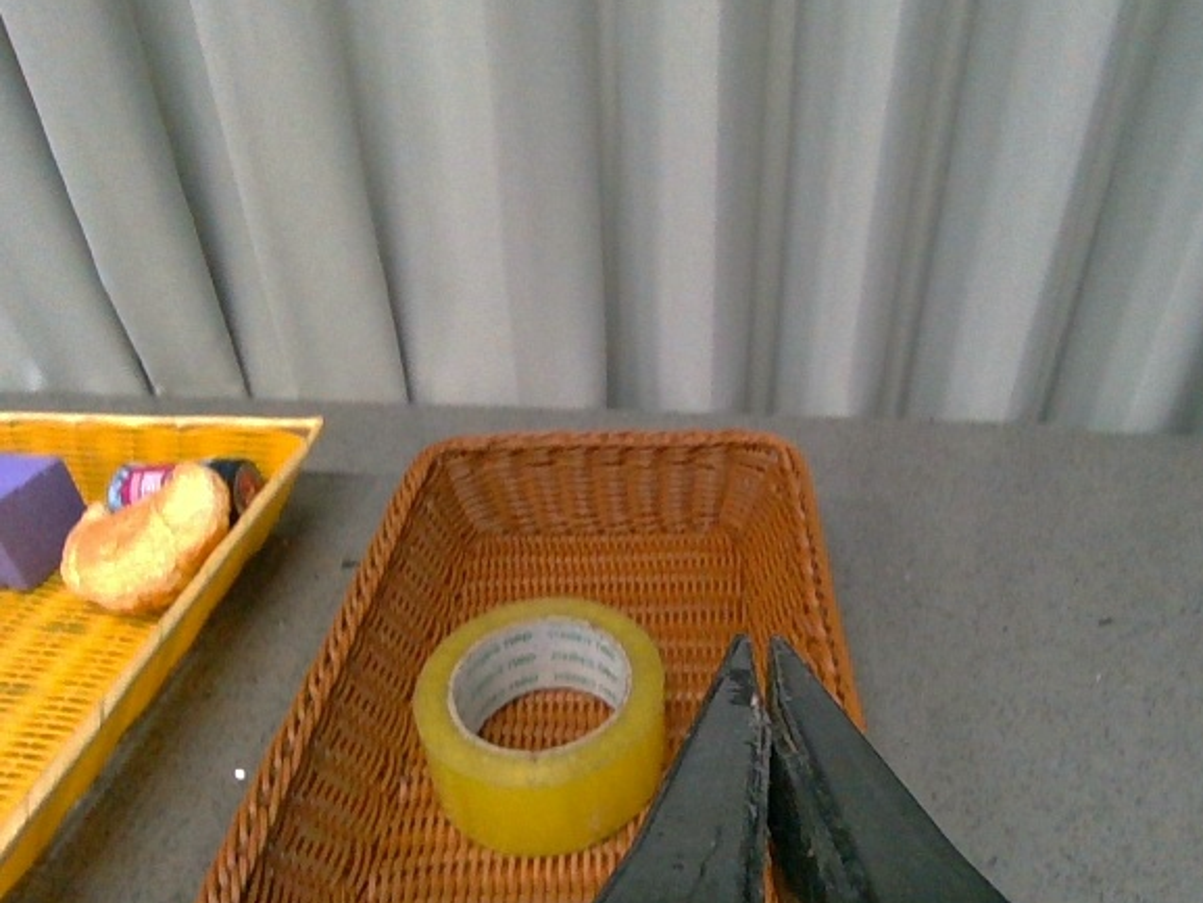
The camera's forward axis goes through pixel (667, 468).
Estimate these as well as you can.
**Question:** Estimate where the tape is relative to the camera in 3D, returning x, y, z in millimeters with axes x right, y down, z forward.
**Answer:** -46, 132, 327

